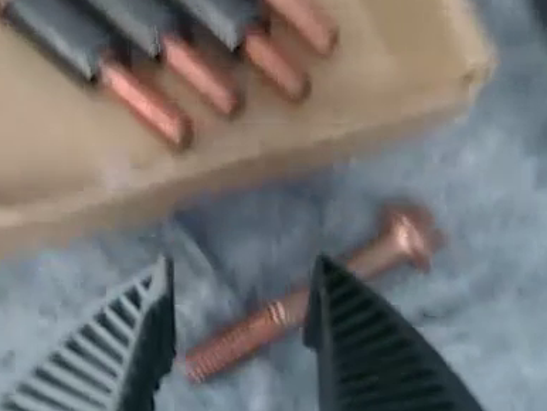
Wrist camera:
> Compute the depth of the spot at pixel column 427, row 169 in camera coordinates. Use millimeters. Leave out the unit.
186
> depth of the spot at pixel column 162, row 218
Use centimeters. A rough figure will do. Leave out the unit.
18
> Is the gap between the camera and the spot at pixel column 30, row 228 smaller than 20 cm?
Yes.
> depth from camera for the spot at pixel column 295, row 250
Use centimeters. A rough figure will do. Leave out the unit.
18
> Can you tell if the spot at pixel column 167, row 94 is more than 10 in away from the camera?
No.
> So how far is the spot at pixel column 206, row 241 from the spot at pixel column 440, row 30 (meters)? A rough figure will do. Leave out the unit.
0.08
